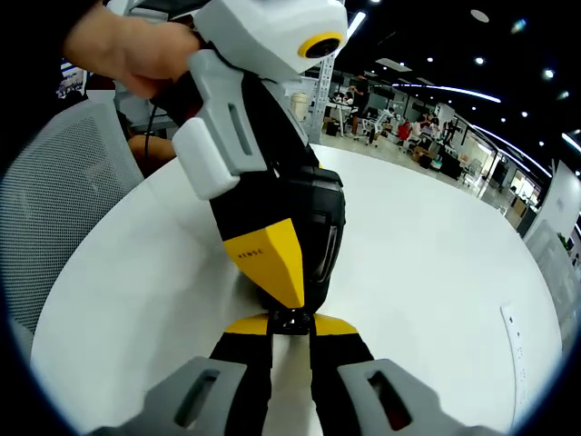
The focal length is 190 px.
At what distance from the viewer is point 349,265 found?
0.17 meters

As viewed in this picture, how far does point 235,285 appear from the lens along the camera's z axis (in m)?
0.14

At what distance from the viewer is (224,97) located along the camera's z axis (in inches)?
2.55

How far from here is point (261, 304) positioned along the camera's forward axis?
5.27 inches

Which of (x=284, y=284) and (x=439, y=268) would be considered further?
(x=439, y=268)

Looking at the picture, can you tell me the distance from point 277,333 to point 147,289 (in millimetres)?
114

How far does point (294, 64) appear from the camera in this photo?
0.282 feet

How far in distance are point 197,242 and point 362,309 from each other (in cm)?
16.2

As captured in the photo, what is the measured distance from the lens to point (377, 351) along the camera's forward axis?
11.0 cm

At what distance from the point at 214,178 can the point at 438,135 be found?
18.063 ft

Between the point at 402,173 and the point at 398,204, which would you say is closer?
the point at 398,204

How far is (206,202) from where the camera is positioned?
0.724 feet

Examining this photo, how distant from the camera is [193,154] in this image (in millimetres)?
61

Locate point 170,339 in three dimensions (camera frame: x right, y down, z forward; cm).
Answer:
(-8.7, 8.0, 9.6)

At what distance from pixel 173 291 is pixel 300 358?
0.11 m

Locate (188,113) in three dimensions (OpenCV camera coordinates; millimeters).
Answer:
(-47, -50, 65)

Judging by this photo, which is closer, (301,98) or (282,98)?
(282,98)
